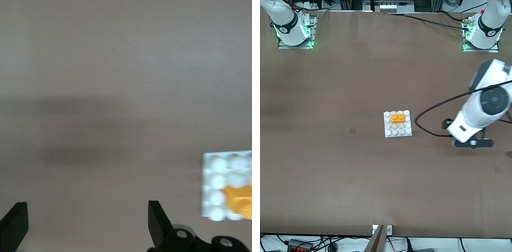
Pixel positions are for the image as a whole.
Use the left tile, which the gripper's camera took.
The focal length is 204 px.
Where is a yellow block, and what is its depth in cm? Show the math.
Pixel: (247, 197)
Endpoints: (245, 185), (245, 218)
Size in pixels = 218 - 185 = 33 px
True size ≈ 5.3 cm
Depth = focal length * true size / size in pixels = 204 * 5.3 / 33 = 32.8 cm
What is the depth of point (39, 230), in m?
0.417
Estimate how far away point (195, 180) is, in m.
0.370
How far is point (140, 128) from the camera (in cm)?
35.2
